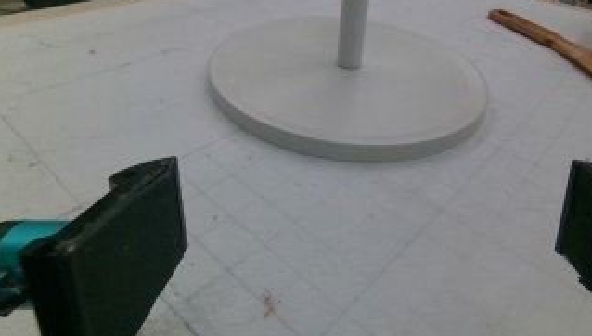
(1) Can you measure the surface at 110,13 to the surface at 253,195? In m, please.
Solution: 0.295 m.
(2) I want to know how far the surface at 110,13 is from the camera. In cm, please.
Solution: 39.7 cm.
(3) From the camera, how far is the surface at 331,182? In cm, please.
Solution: 21.9 cm.
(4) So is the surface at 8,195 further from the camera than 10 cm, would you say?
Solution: Yes.
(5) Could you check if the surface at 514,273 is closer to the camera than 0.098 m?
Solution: No.
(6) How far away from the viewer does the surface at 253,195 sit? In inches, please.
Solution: 8.2 in.
